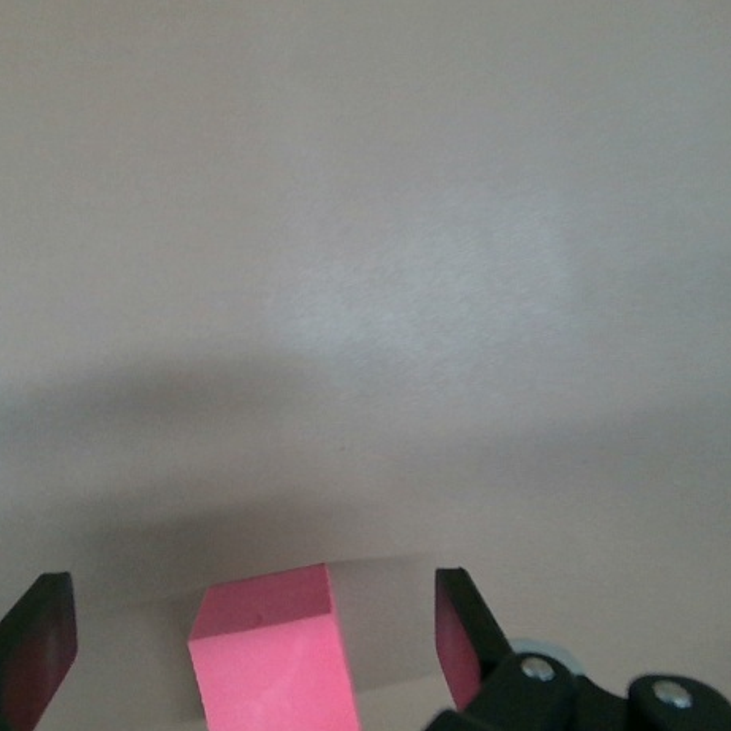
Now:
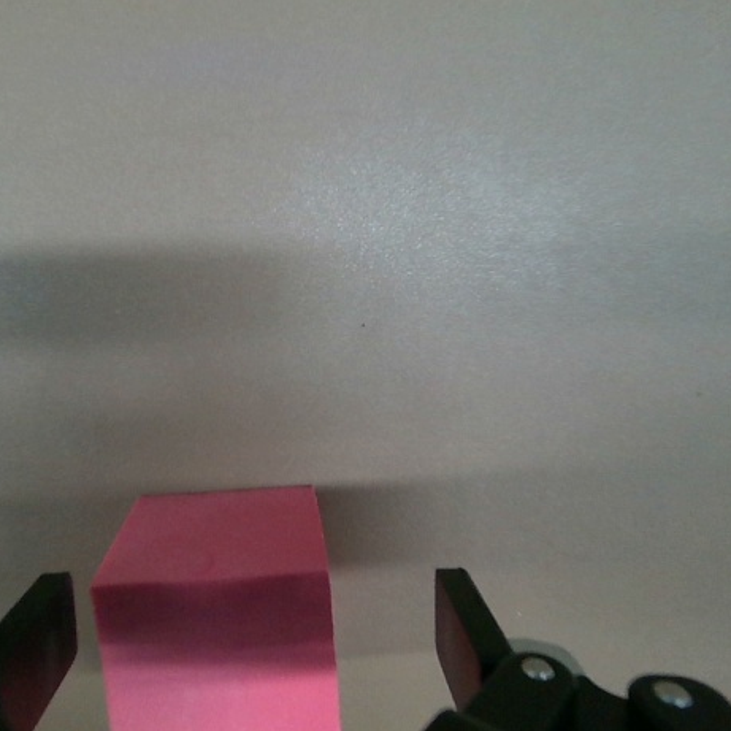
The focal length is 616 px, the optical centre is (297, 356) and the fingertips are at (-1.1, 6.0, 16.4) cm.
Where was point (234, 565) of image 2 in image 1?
[274, 618]
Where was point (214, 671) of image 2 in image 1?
[271, 691]
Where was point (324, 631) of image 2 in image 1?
[339, 656]
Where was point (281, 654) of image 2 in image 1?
[313, 675]
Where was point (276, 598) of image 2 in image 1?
[305, 637]
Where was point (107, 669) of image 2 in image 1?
[203, 698]
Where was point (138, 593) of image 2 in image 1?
[217, 644]
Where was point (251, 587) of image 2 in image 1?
[288, 631]
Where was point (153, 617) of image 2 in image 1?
[227, 659]
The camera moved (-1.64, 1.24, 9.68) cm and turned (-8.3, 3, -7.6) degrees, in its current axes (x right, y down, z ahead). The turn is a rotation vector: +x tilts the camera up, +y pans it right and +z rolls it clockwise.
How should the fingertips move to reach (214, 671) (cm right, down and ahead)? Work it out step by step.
Match in image 1: (271, 691)
Lens distortion: small
Corrected for the turn = (271, 691) rotated by (8.3, -3, 7.6) degrees = (205, 577)
Shift in y = 577 - 671 = -94 px
Pixels from centre = 577 - 356 = 221 px
Depth = (focal length · move down - pixels from centre · move ahead) / shift = (616 · 1.24 - 221 · 9.68) / (-94) = (763.84 - 2139.28) / (-94) = -1375.44 / (-94) = 14.6 cm
Right of the camera = (x - centre x) · depth / focal length = (214 - 297) · 14.6 / 616 = -2.0 cm
Down from the camera = (y - centre y) · depth / focal length = (671 - 356) · 14.6 / 616 = 7.5 cm
Offset = (right, down, depth) - fingertips = (-2.0, 7.5, 14.6) - (-1.1, 6.0, 16.4) = (-0.9, 1.5, -1.8) cm
Would the fingertips close on that exact spot? maybe
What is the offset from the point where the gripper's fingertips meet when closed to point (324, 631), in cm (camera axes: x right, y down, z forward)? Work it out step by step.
Match in image 1: (339, 656)
Lens distortion: small
Corrected for the turn = (339, 656) rotated by (8.3, -3, 7.6) degrees = (273, 553)
Shift in y = 553 - 631 = -78 px
Pixels from centre = 553 - 356 = 197 px
Depth = (focal length · move down - pixels from centre · move ahead) / shift = (616 · 1.24 - 197 · 9.68) / (-78) = (763.84 - 1906.96) / (-78) = -1143.12 / (-78) = 14.7 cm
Right of the camera = (x - centre x) · depth / focal length = (324 - 297) · 14.7 / 616 = 0.6 cm
Down from the camera = (y - centre y) · depth / focal length = (631 - 356) · 14.7 / 616 = 6.6 cm
Offset = (right, down, depth) - fingertips = (0.6, 6.6, 14.7) - (-1.1, 6.0, 16.4) = (1.7, 0.6, -1.7) cm
Would the fingertips close on that exact spot? yes
